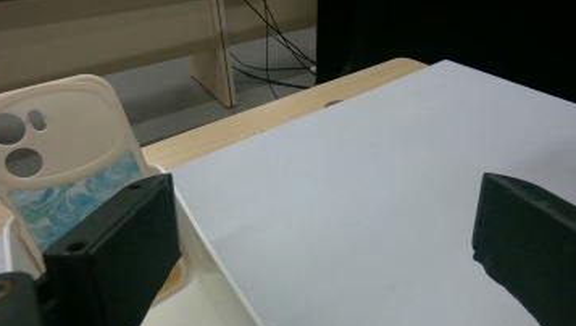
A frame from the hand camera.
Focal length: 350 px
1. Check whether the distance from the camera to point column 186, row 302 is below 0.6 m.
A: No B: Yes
B
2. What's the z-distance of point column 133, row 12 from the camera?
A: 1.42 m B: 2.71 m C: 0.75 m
A
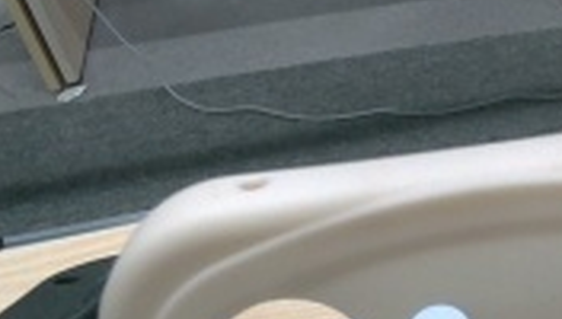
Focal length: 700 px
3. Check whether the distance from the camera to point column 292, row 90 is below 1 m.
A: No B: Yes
A
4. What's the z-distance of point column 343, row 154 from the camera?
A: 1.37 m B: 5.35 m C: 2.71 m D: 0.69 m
A
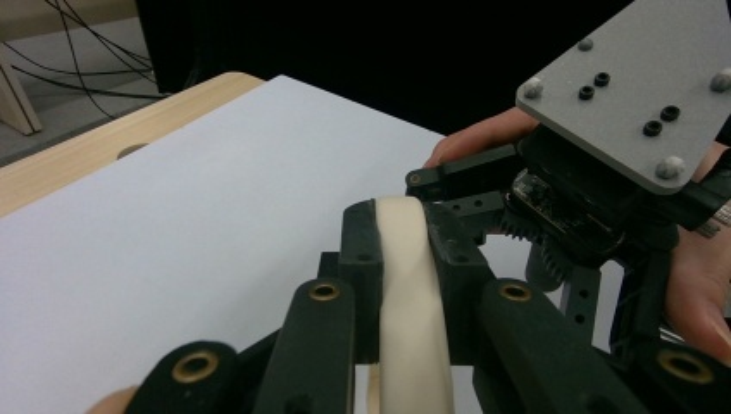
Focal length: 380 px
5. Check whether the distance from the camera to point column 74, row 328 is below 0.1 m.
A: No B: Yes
A
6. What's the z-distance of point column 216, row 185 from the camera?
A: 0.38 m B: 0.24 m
A
